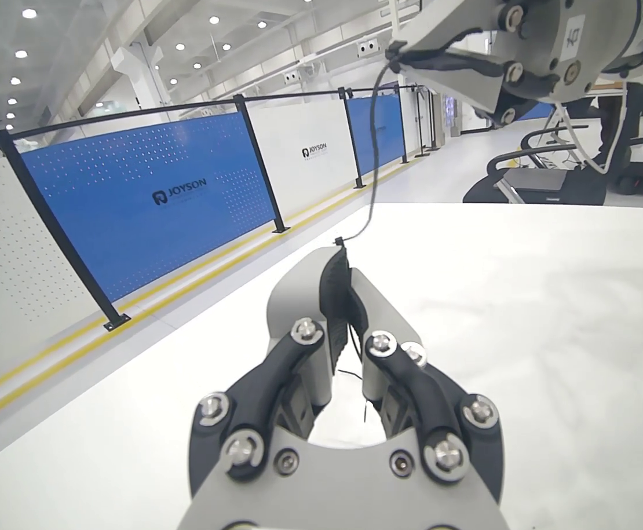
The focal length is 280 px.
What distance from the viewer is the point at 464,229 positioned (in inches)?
19.24

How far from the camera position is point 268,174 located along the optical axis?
257.0 cm

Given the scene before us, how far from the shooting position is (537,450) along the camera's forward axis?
16.8cm

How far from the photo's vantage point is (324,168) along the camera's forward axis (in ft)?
10.121

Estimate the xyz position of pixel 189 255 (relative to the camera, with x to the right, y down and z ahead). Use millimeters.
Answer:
(-972, -68, 2099)

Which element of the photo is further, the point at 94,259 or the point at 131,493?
the point at 94,259

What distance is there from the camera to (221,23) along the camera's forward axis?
4.868 m

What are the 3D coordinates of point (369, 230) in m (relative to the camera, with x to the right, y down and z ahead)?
(0.102, -0.072, 0.585)

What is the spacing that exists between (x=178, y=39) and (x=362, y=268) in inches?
265.28

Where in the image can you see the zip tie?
(375, 149)

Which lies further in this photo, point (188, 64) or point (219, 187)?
point (188, 64)

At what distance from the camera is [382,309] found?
0.342 feet

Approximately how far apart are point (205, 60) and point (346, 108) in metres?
3.966

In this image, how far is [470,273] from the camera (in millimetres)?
367

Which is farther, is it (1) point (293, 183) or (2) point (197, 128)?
(1) point (293, 183)

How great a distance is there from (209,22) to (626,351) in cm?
678.5

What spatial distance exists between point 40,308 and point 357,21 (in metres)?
5.880

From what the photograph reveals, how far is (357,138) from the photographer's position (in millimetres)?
3436
